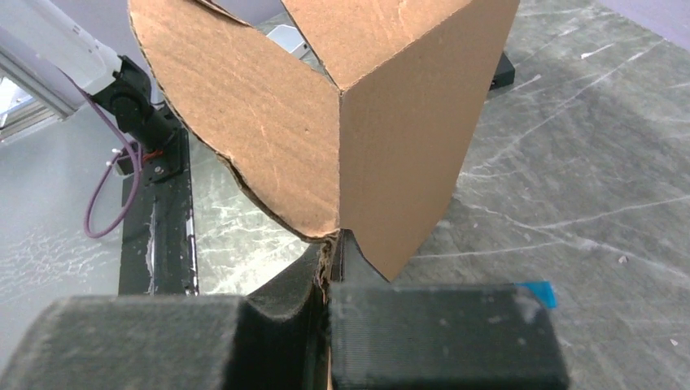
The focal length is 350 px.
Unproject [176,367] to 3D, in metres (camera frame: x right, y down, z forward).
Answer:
(-0.015, 0.015, 0.029)

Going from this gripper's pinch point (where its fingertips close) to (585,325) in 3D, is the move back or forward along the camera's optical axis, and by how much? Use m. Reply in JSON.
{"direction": "forward", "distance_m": 0.172}

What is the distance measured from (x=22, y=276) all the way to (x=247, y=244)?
0.402 meters

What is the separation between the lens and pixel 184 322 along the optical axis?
0.032 m

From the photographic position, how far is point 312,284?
8.5cm

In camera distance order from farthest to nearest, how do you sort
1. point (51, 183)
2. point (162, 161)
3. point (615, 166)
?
point (51, 183) → point (162, 161) → point (615, 166)

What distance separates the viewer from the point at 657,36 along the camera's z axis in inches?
18.79

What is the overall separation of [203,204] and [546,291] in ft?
1.525

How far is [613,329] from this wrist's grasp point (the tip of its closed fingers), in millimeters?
310

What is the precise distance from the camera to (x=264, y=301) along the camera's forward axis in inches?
2.84

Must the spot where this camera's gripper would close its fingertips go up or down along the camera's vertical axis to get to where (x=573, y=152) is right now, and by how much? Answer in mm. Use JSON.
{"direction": "up", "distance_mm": 68}

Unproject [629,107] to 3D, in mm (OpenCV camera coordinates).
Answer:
(342, -106, 429)

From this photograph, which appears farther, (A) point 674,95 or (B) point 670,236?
(A) point 674,95

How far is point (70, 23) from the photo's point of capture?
1.531 feet

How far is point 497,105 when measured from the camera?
1.599ft

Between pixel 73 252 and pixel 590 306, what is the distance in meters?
0.704

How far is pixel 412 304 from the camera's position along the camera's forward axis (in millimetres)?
34

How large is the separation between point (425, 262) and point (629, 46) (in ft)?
1.372

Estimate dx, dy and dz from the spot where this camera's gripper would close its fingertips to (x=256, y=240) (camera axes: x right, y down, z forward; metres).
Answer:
(-0.121, 0.044, 0.325)

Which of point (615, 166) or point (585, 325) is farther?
point (615, 166)

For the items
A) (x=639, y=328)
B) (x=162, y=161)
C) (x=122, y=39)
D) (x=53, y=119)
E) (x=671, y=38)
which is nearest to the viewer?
(x=639, y=328)

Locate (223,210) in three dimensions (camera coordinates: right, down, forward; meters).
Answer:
(-0.189, 0.026, 0.520)

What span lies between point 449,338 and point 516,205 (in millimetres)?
412

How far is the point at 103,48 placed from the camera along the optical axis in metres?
0.506

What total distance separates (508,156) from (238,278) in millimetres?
374

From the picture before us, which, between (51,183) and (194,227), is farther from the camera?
(51,183)

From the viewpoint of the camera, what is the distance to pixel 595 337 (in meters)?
0.314
